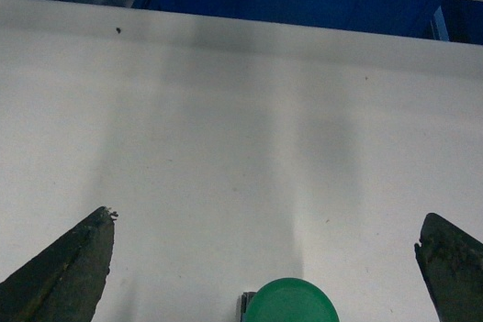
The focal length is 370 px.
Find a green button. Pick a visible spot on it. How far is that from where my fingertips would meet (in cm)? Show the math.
Where the fingertips would meet: at (264, 220), depth ≈ 10.1 cm
Green button: at (293, 314), depth ≈ 13.9 cm
Forward = object depth − fingertip depth = 13.9 − 10.1 = 3.8 cm
Right of the fingertips ≈ 1.4 cm
Down from the fingertips ≈ 4.5 cm
Total distance = √(forward² + right² + down²) = √(3.8² + 1.4² + 4.5²) = 6.1 cm
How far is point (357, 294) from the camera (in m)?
0.21
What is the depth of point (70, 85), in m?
0.28
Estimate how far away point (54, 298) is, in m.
0.07
